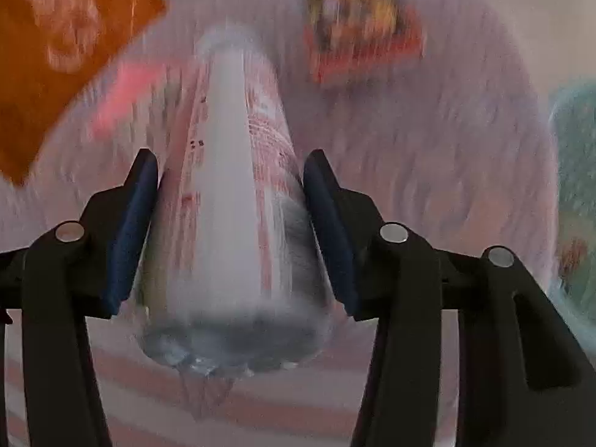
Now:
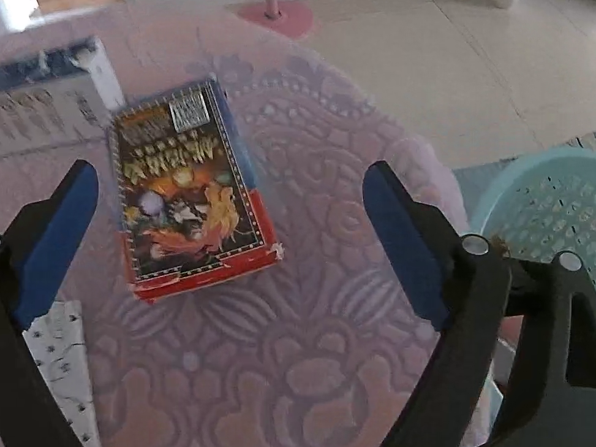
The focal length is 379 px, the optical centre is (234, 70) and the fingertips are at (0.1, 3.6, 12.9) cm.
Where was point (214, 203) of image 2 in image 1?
[377, 11]
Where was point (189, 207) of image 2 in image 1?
[358, 13]
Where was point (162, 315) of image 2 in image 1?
[321, 104]
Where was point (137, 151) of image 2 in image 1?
out of view
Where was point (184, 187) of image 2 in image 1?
[354, 0]
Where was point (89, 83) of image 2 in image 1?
out of view
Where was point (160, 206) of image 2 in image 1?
[337, 9]
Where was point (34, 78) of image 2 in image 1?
out of view
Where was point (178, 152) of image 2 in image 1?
out of view
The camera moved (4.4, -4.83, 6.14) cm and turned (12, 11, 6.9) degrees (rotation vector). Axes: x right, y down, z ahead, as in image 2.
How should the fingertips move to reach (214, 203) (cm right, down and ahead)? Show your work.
In image 1: (377, 11)
Lens distortion: too large to triangulate
Depth by eye ≈ 13.7 cm
Right of the camera ≈ -0.7 cm
Down from the camera ≈ 5.0 cm
From the fingertips = (right, down, depth) − fingertips = (-0.7, 5.0, 13.7) − (0.1, 3.6, 12.9) = (-0.8, 1.4, 0.8) cm
If I closed now, would that point be between the fingertips? maybe
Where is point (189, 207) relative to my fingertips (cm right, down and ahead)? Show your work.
In image 1: (358, 13)
Lens distortion: too large to triangulate
Depth by eye ≈ 13.7 cm
Right of the camera ≈ -1.7 cm
Down from the camera ≈ 5.2 cm
From the fingertips = (right, down, depth) − fingertips = (-1.7, 5.2, 13.7) − (0.1, 3.6, 12.9) = (-1.8, 1.6, 0.8) cm
If I closed now, would that point be between the fingertips? maybe
